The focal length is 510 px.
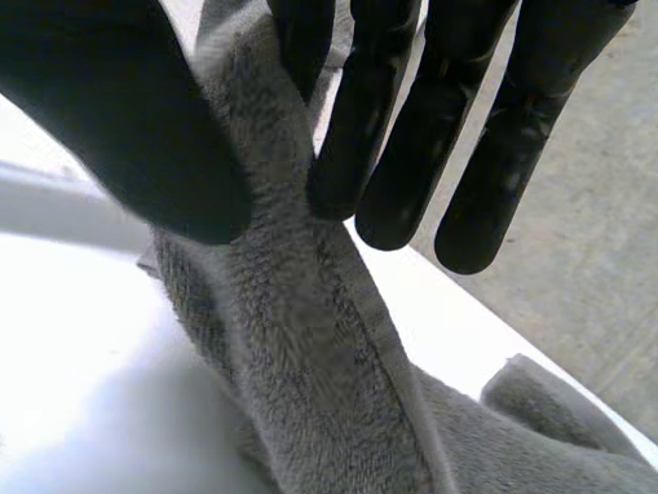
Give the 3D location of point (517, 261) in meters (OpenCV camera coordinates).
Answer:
(0.270, 0.022, 0.739)

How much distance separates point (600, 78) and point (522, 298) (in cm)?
31.4

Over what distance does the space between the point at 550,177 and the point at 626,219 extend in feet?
0.38

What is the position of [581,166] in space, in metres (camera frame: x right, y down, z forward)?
(0.339, -0.109, 0.700)

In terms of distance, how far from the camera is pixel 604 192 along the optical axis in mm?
677

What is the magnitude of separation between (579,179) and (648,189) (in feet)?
0.27

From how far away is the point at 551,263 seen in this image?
709mm

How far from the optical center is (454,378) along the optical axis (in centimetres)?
48.7

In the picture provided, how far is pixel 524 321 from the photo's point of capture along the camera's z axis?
72.0 cm

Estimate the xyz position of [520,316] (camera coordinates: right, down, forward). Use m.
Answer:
(0.269, 0.098, 0.724)

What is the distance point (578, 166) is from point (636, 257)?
144mm

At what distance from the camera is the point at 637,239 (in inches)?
25.31

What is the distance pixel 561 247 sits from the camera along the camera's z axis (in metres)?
0.70

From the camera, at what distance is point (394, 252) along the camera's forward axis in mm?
780

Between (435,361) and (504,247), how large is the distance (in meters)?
0.32

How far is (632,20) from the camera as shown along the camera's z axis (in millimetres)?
684

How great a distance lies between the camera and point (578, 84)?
28.31 inches

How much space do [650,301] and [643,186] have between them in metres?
0.14
